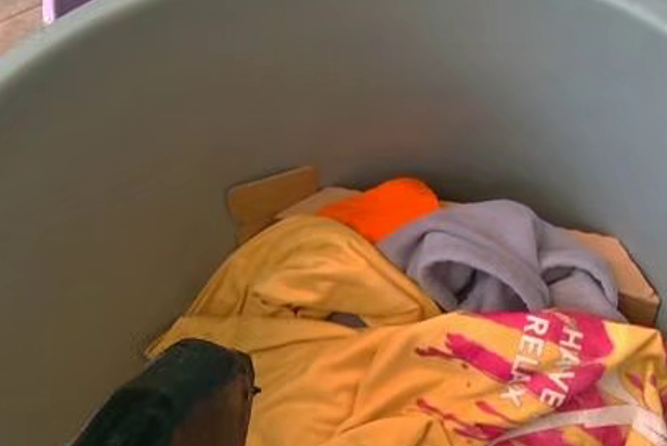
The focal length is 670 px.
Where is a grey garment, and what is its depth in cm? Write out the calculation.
Location: (478, 257)
Endpoints: (379, 250), (604, 263)
Span in pixels = √((604 − 379)² + (263 − 250)²) = 225 px
Actual span ≈ 10.5 cm
Distance from the camera = focal length × actual span ÷ span in pixels = 670 × 10.5 ÷ 225 = 31.3 cm
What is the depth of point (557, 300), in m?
0.306
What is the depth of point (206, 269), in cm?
36.6
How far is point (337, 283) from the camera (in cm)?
31.9
